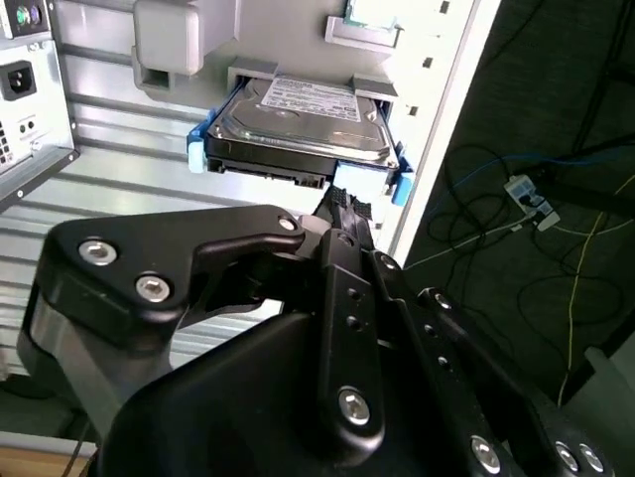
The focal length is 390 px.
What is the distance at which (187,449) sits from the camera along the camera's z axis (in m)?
0.053

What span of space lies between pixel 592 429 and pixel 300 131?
2064 millimetres

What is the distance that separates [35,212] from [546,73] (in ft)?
3.946

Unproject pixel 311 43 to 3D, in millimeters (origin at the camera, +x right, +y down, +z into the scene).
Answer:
(-4, -150, 303)

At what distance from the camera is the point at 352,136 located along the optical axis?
218mm

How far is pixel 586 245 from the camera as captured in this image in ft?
4.484

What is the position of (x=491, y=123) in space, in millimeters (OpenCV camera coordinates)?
(515, -330, 1146)

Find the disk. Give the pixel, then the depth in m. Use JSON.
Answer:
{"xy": [299, 130], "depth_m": 0.211}

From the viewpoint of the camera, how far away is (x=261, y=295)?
0.108 meters

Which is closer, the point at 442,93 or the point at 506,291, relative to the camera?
the point at 442,93

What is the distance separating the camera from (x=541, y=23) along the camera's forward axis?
0.998 m

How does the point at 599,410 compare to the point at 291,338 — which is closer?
the point at 291,338

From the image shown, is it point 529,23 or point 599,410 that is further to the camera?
point 599,410

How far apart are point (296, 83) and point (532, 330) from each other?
1.666 meters

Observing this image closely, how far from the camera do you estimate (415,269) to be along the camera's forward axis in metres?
1.459

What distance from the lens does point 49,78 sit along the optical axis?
1.044 ft

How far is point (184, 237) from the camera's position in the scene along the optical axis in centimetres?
8.7

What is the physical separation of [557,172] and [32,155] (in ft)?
4.390
